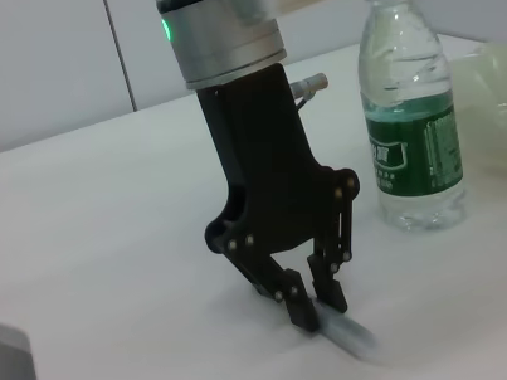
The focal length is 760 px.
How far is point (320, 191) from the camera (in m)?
0.41
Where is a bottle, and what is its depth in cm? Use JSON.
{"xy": [404, 76], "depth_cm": 49.1}
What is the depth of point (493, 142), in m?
0.59
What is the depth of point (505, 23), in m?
0.89
